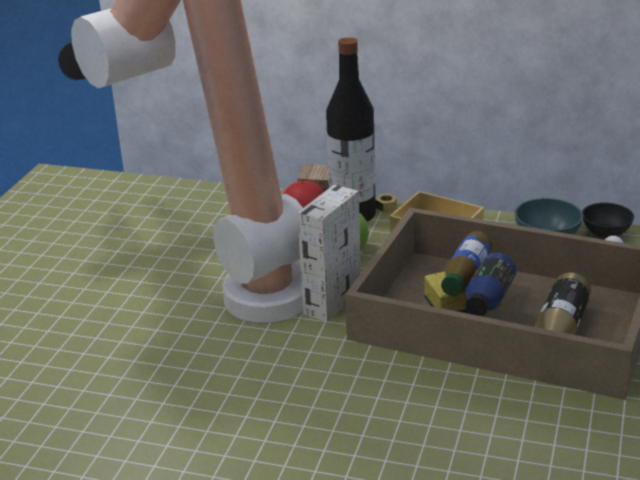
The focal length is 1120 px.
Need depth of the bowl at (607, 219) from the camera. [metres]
1.80 metres, roughly.
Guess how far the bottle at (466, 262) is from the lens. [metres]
Roughly 1.56 metres from the viewpoint.
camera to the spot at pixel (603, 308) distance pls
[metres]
1.59 metres, roughly.
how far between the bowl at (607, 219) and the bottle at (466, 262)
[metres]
About 0.35 metres, straight-line.
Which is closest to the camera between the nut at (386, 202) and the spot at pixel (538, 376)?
The spot at pixel (538, 376).
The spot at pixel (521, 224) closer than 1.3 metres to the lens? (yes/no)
no
